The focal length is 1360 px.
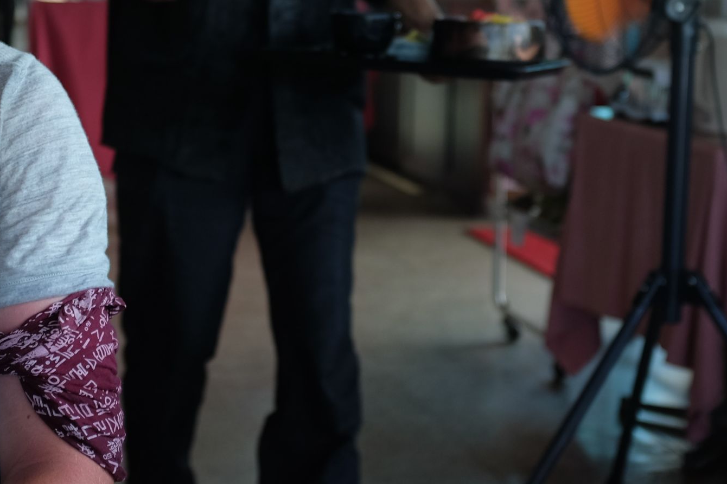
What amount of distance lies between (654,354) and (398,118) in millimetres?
2982

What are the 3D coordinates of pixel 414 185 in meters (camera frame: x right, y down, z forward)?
(0.22, -0.26, 6.06)

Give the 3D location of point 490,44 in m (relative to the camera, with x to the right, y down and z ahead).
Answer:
(0.17, -0.27, 1.81)

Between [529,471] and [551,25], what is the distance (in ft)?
3.57

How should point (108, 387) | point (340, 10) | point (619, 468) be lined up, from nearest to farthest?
point (108, 387)
point (340, 10)
point (619, 468)

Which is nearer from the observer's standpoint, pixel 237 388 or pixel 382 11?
pixel 382 11

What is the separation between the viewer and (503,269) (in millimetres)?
4270

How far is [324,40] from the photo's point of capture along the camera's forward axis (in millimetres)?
2172

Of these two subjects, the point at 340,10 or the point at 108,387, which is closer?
the point at 108,387

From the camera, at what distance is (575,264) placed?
9.50 ft

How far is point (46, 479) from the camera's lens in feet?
3.33

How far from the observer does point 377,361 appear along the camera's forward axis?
11.5 ft

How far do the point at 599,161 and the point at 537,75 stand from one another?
1219mm

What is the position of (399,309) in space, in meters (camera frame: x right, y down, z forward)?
(0.10, 0.19, 3.99)

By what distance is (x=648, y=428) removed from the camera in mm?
3123

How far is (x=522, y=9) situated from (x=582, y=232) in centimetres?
132

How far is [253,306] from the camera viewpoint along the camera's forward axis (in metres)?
3.98

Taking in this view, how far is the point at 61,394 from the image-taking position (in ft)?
3.43

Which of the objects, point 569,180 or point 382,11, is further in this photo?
point 569,180

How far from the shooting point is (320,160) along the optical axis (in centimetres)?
208

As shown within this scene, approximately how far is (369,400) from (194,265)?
1.17m

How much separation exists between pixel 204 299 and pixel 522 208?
1.42 metres

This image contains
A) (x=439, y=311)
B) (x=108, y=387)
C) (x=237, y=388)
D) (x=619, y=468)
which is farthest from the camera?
(x=439, y=311)
